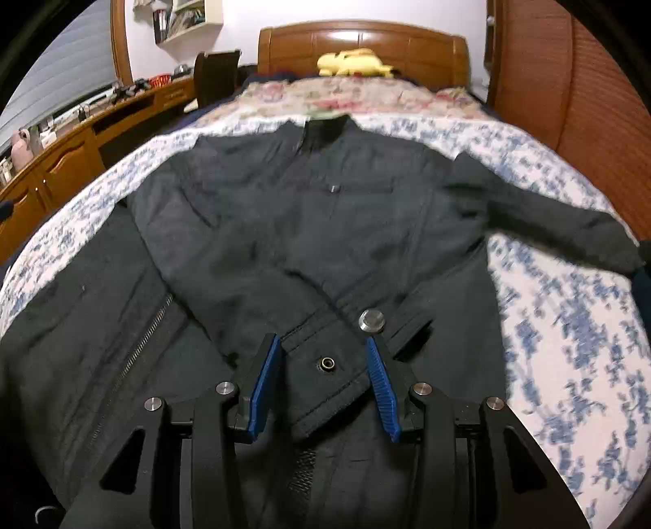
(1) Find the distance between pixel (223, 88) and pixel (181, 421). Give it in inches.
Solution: 55.6 inches.
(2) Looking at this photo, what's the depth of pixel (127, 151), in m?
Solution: 0.886 meters.
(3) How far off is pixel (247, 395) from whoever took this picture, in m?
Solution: 0.078 meters.
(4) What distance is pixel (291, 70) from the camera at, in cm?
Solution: 131.4 centimeters.
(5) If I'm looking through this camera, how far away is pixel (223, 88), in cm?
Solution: 94.5 centimeters.
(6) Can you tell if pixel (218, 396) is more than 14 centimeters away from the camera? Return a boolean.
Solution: False
